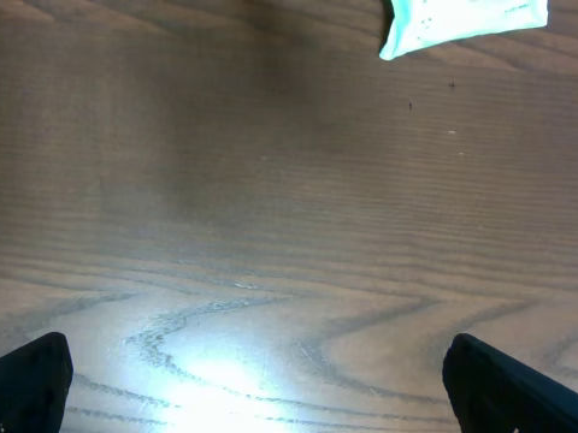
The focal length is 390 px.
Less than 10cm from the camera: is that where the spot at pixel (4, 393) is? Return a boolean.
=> True
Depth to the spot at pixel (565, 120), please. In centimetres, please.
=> 33.0cm
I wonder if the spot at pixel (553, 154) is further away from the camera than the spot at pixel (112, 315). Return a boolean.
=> True
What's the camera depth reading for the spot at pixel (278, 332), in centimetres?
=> 28.1cm
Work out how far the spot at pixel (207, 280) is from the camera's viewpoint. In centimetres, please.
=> 27.0cm
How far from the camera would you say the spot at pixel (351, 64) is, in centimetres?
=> 29.3cm
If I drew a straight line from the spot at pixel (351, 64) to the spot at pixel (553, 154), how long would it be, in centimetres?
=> 18.0cm
